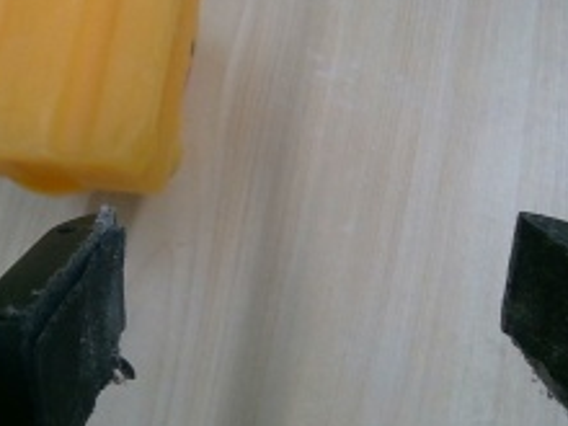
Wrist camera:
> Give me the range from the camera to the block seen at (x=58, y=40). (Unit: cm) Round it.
15
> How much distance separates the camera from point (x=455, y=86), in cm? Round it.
23
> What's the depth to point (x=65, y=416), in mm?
73
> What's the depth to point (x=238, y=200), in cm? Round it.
22
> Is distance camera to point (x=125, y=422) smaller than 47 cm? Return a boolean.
true
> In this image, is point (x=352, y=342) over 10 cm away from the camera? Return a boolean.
true
